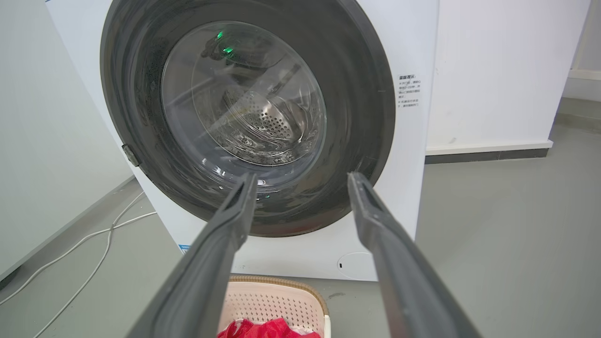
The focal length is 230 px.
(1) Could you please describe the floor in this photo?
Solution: The floor is plain, smooth and grey.
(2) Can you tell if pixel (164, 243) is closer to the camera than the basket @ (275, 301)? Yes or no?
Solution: no
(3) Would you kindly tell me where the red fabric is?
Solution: The red fabric is in the basket.
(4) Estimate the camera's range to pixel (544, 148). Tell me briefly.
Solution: 35 in or so.
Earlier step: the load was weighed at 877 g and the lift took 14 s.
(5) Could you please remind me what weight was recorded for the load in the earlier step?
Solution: 877 g
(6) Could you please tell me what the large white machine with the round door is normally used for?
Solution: Washing clothes
